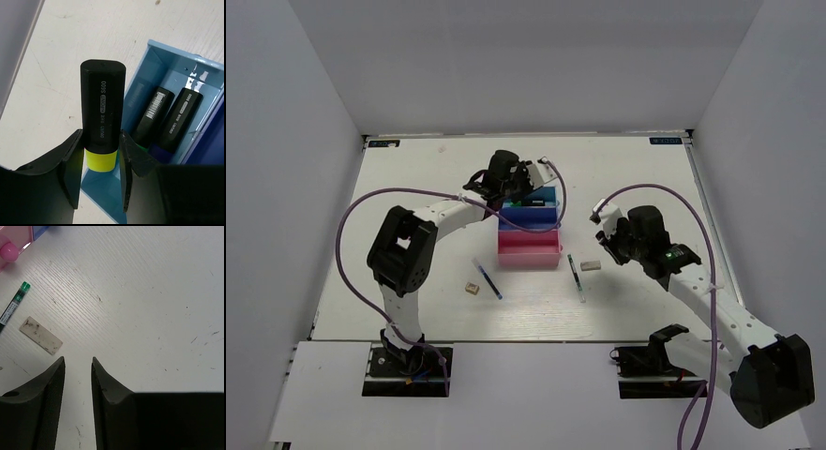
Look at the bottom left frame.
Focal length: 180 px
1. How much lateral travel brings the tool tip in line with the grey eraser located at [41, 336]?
For the grey eraser located at [41, 336]: 5.0cm left.
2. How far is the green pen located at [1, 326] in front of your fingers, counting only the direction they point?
Around 7.0cm to go.
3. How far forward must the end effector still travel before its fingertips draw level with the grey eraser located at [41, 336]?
About 6.7cm.
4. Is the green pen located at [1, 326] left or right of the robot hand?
My answer: left.
